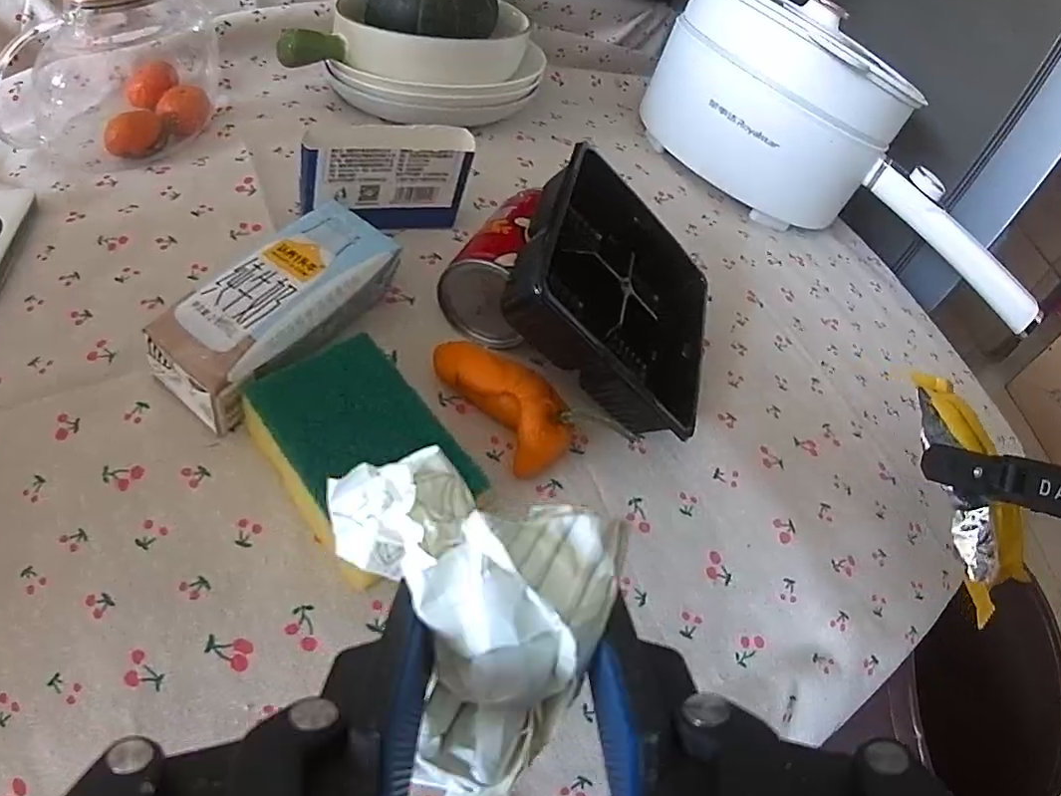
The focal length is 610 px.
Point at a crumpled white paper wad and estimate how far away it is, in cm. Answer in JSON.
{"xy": [504, 607], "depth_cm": 10.2}
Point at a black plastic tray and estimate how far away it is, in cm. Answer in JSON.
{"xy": [619, 298], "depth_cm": 28.1}
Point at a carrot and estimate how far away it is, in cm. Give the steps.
Location: (514, 407)
Edge pixels: (460, 340), (558, 461)
Apparent size = √((558 − 460)² + (461 − 340)²) = 156 px
Actual size ≈ 6.9 cm
Distance = focal length × actual size / apparent size = 610 × 6.9 / 156 = 27.0 cm
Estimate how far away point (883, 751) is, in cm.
6.6
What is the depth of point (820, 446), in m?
0.327
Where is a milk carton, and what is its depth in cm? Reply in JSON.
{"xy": [275, 308], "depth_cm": 23.5}
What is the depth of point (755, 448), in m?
0.308
